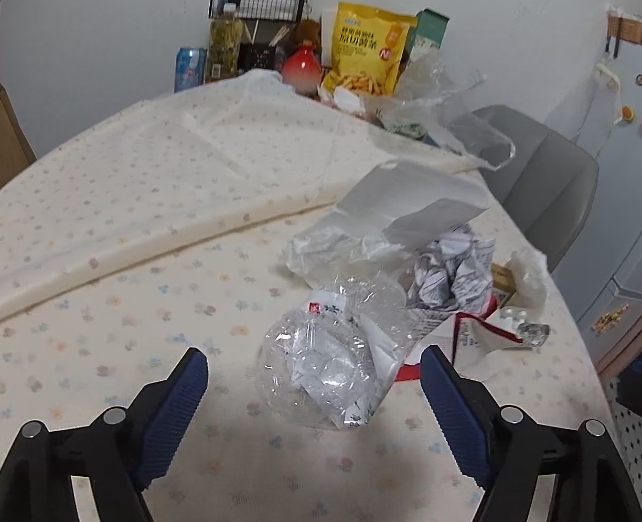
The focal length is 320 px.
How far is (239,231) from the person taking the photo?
0.858 ft

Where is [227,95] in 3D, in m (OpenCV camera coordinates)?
(-0.147, -0.266, 0.454)

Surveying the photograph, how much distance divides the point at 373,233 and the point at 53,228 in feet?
0.876

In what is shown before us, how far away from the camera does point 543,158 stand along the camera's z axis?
2.157ft

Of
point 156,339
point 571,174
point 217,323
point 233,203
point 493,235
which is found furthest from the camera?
point 571,174

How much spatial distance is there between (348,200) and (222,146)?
0.279m

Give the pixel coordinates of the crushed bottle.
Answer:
(323, 365)

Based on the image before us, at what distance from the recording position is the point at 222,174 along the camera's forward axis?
1.074 feet

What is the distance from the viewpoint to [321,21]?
0.772 metres

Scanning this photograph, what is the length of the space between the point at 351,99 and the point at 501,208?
0.431m

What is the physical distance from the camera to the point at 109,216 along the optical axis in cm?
23.9

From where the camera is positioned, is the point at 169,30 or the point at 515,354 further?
the point at 169,30

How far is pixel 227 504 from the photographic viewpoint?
0.362 ft

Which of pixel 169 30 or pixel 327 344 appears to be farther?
pixel 169 30

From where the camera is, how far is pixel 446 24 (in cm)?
72.0

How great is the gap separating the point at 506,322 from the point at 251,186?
269 millimetres

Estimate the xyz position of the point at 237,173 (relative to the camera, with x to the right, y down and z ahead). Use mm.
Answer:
(-91, -96, 337)

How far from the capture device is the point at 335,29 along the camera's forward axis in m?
0.662
